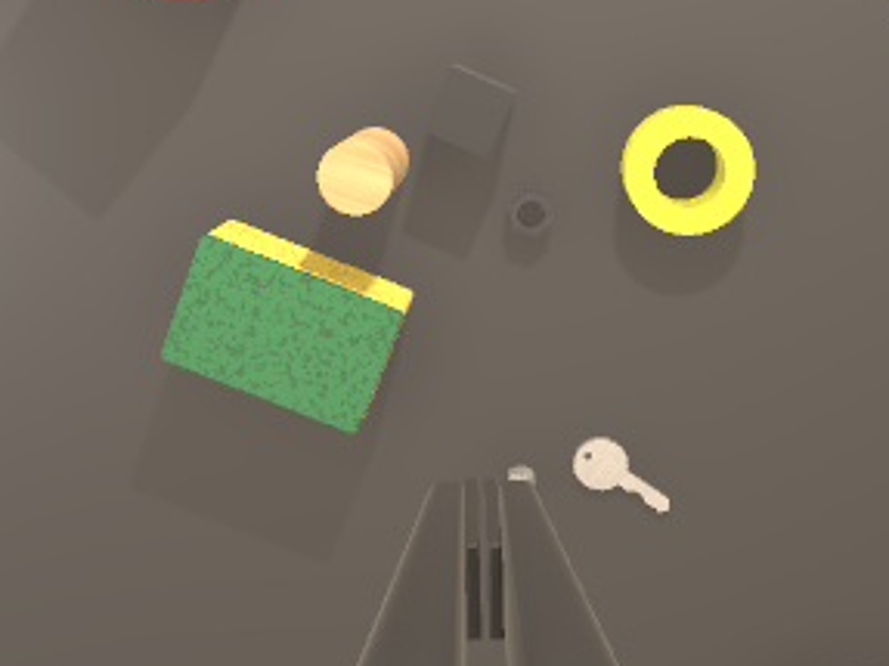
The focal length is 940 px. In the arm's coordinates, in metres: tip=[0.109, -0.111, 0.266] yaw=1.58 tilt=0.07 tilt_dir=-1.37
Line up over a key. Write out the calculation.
Key: at (611, 472)
Spot straight below the gripper: (514, 189)
Offset right in the image ~ 0.045 m
Offset up in the image ~ -0.142 m
Image right, in the arm's axes = (cos(yaw), sin(yaw)) = (cos(1.58), sin(1.58)) = (-0.009, 1.000)
Image up, in the arm's axes = (-sin(yaw), cos(yaw)) = (-1.000, -0.009)
Move = offset right * image right + offset up * image up = 0.045 * (-0.009, 1.000) + (-0.142) * (-1.000, -0.009) = (0.142, 0.046) m
Goal = tip + move = (0.109, -0.111) + (0.142, 0.046) = (0.251, -0.065) m
Distance to move = sqrt(0.142**2 + 0.046**2) = 0.149 m
Lined up to begin with (within 0.02 m)? 0.149 >= 0.02, so no
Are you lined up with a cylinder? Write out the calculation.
Cylinder: at (363, 171)
Spot straight below the gripper: (514, 189)
Offset right in the image ~ -0.062 m
Offset up in the image ~ 0.018 m
Image right, in the arm's axes = (cos(yaw), sin(yaw)) = (cos(1.58), sin(1.58)) = (-0.009, 1.000)
Image up, in the arm's axes = (-sin(yaw), cos(yaw)) = (-1.000, -0.009)
Move = offset right * image right + offset up * image up = -0.062 * (-0.009, 1.000) + 0.018 * (-1.000, -0.009) = (-0.017, -0.062) m
Goal = tip + move = (0.109, -0.111) + (-0.017, -0.062) = (0.092, -0.173) m
Distance to move = sqrt((-0.017)**2 + (-0.062)**2) = 0.064 m
Lined up (within 0.02 m)? 0.064 >= 0.02, so no
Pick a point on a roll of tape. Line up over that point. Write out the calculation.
Roll of tape: at (723, 187)
Spot straight below the gripper: (514, 189)
Offset right in the image ~ 0.094 m
Offset up in the image ~ 0.002 m
Image right, in the arm's axes = (cos(yaw), sin(yaw)) = (cos(1.58), sin(1.58)) = (-0.009, 1.000)
Image up, in the arm's axes = (-sin(yaw), cos(yaw)) = (-1.000, -0.009)
Move = offset right * image right + offset up * image up = 0.094 * (-0.009, 1.000) + 0.002 * (-1.000, -0.009) = (-0.003, 0.094) m
Goal = tip + move = (0.109, -0.111) + (-0.003, 0.094) = (0.106, -0.017) m
Distance to move = sqrt((-0.003)**2 + 0.094**2) = 0.094 m
Lined up to begin with (within 0.02 m)? 0.094 >= 0.02, so no
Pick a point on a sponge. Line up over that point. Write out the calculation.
Sponge: at (286, 323)
Spot straight below the gripper: (514, 189)
Offset right in the image ~ -0.102 m
Offset up in the image ~ -0.052 m
Image right, in the arm's axes = (cos(yaw), sin(yaw)) = (cos(1.58), sin(1.58)) = (-0.009, 1.000)
Image up, in the arm's axes = (-sin(yaw), cos(yaw)) = (-1.000, -0.009)
Move = offset right * image right + offset up * image up = -0.102 * (-0.009, 1.000) + (-0.052) * (-1.000, -0.009) = (0.053, -0.102) m
Goal = tip + move = (0.109, -0.111) + (0.053, -0.102) = (0.162, -0.213) m
Distance to move = sqrt(0.053**2 + (-0.102)**2) = 0.115 m
Lined up to begin with (within 0.02 m)? 0.115 >= 0.02, so no
